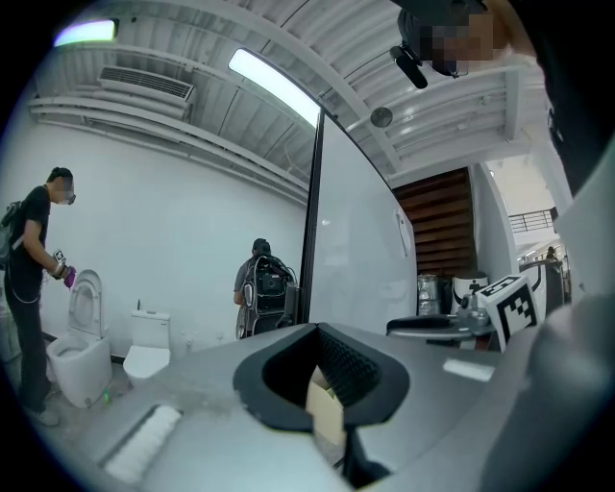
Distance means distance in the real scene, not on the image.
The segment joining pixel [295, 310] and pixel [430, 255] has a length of eleven feet.
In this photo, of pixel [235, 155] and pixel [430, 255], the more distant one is pixel [430, 255].
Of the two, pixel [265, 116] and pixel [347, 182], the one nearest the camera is pixel [347, 182].
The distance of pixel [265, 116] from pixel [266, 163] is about two feet.
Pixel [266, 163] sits five feet from the camera.
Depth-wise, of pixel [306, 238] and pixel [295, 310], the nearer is pixel [295, 310].
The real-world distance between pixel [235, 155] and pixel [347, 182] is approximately six feet.
